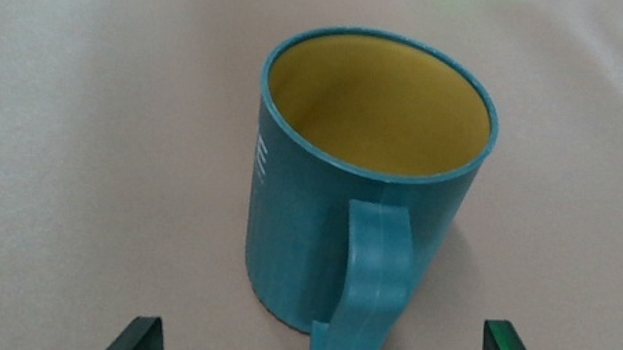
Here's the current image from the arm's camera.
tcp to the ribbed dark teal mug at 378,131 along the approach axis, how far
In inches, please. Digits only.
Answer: 2.8
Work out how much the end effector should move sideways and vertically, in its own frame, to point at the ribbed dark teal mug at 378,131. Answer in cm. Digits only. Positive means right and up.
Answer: 1.8, 5.3
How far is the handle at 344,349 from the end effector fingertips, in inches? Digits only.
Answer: 0.3
